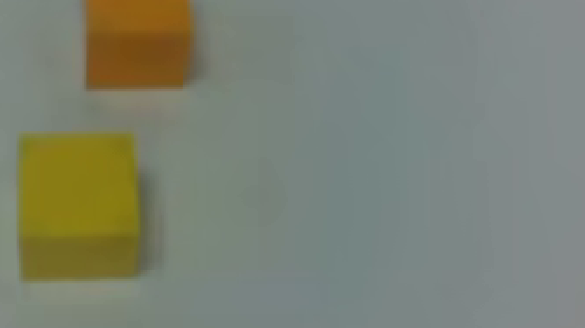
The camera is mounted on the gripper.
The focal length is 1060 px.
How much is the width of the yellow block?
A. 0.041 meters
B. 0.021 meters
A.

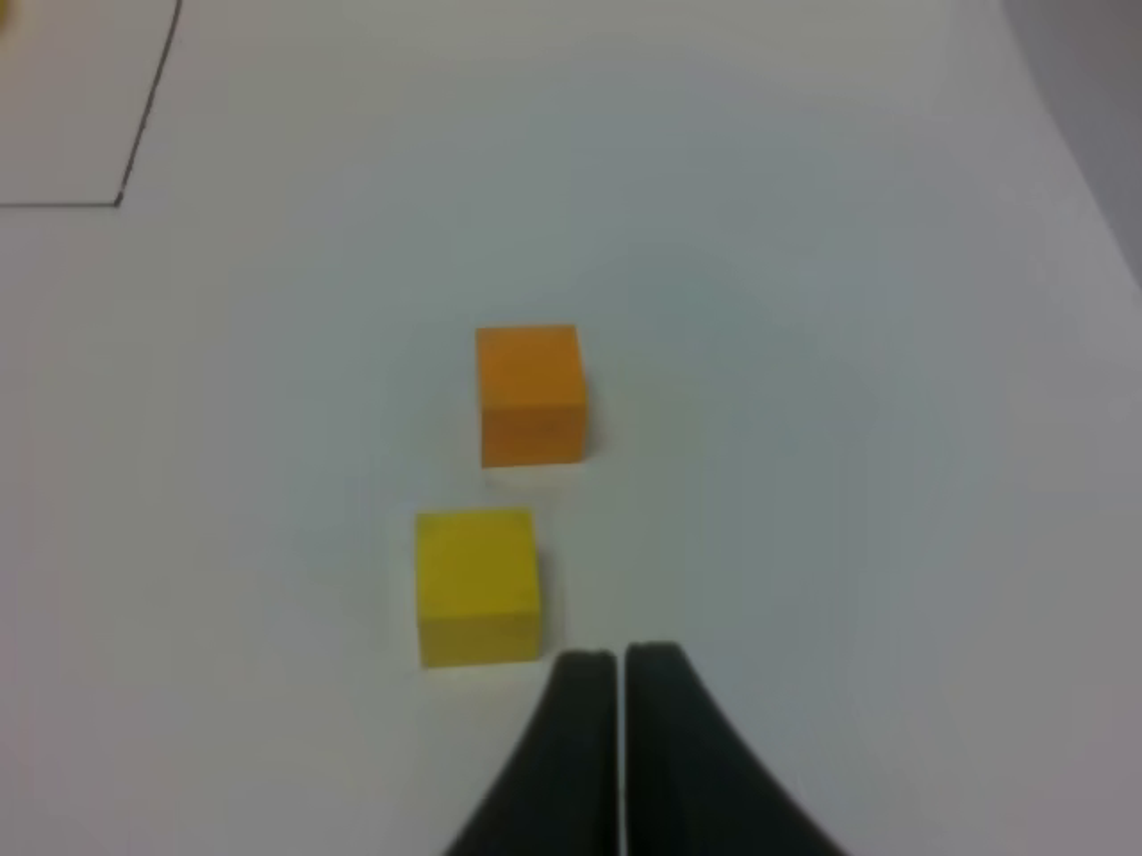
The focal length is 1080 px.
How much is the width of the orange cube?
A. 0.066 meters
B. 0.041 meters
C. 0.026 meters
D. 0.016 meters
B.

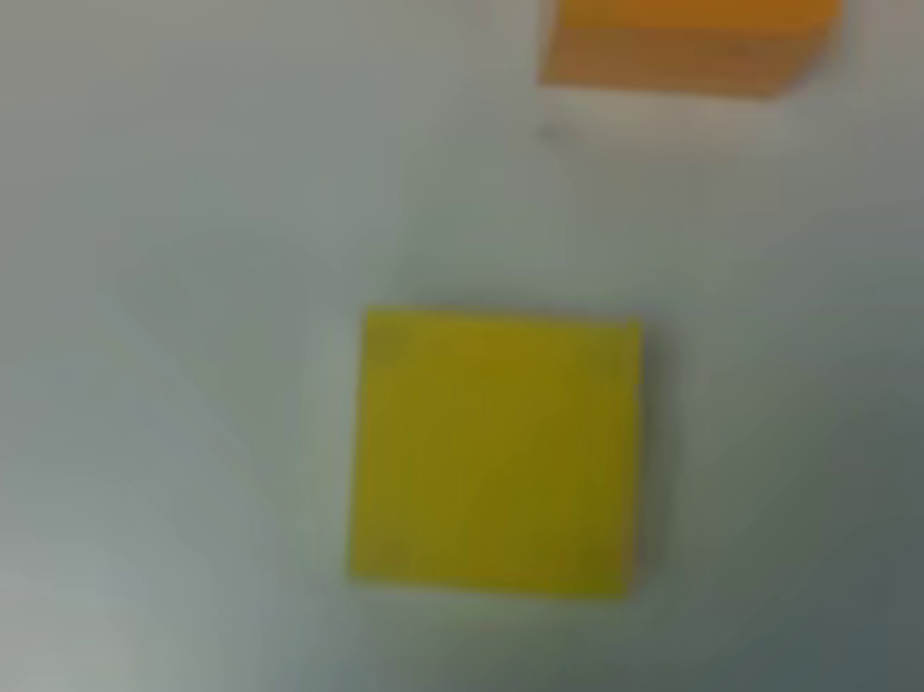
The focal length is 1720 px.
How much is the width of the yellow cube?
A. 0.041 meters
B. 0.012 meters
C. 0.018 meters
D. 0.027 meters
A.

